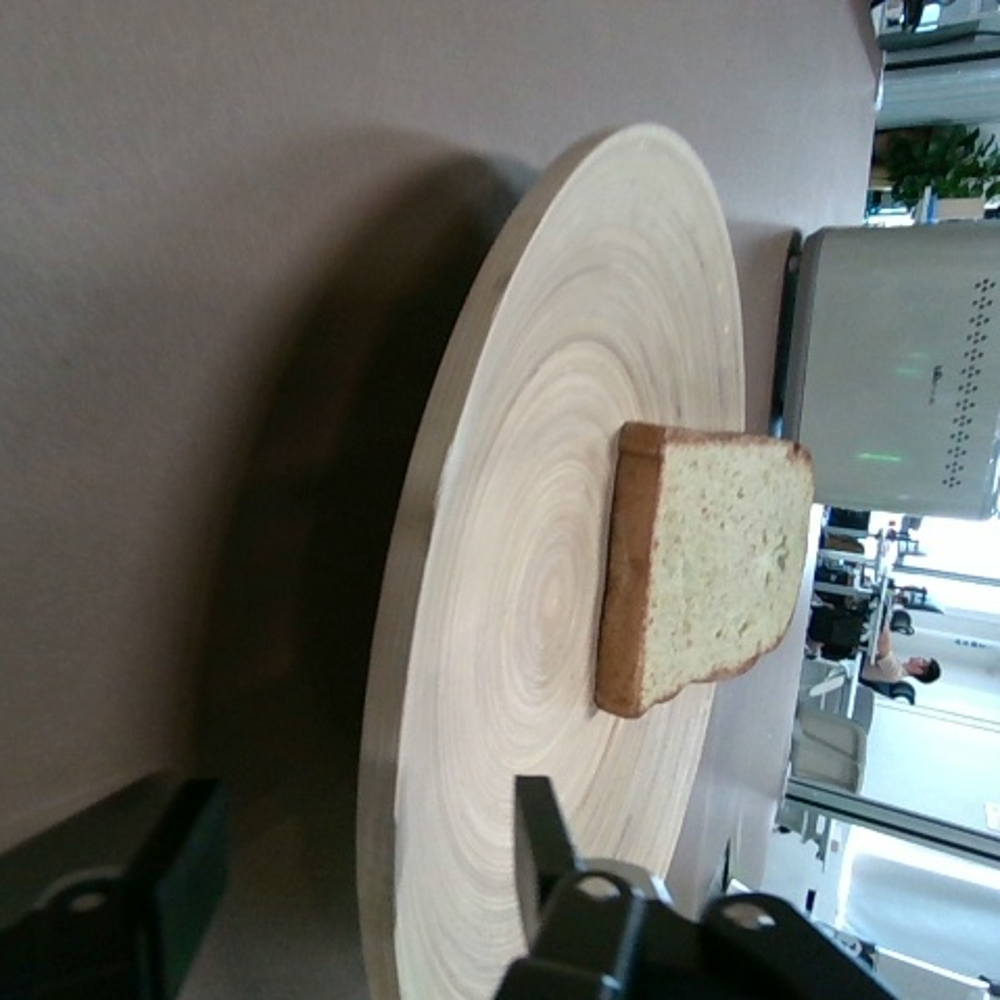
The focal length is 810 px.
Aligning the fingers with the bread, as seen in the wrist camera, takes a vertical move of 5.0 cm up.
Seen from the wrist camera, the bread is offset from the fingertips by 11.9 cm right.
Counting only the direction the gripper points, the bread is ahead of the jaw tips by 14.7 cm.
